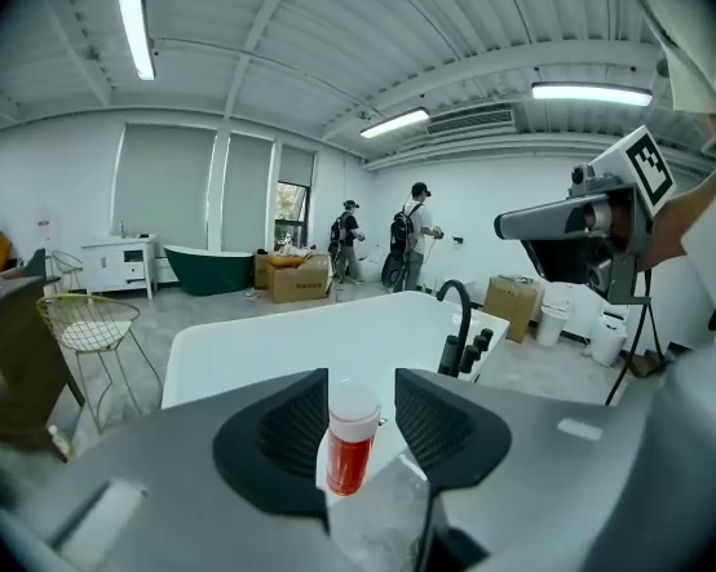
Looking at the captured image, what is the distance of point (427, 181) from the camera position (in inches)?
128.60

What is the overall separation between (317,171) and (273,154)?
34.01 inches

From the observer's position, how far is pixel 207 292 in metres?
2.230

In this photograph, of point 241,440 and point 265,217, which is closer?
point 241,440

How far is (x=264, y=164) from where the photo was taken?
2811 millimetres

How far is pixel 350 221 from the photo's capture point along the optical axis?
335.5 centimetres

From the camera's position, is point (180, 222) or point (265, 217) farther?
point (265, 217)

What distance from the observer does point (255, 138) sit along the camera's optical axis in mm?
2554

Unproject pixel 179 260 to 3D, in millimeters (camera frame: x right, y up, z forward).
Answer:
(-2164, 302, 1867)

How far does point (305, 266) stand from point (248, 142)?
2.396m

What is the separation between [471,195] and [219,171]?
13.142 ft

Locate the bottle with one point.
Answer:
(347, 447)

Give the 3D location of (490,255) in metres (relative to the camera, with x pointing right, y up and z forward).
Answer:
(2.038, 0.472, 2.648)

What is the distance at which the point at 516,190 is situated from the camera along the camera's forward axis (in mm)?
2205

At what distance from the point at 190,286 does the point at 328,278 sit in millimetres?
1854

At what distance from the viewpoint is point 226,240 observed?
2806mm

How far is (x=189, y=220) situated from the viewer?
232.4cm

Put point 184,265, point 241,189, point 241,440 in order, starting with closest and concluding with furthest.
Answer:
point 241,440 → point 184,265 → point 241,189
